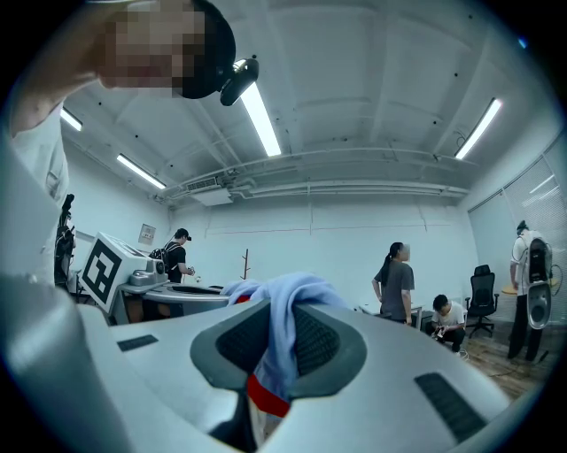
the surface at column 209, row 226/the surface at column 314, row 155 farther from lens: the surface at column 209, row 226
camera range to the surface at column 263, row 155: 2.4 m
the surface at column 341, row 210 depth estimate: 2.4 m
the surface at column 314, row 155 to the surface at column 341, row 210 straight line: 1.2 m
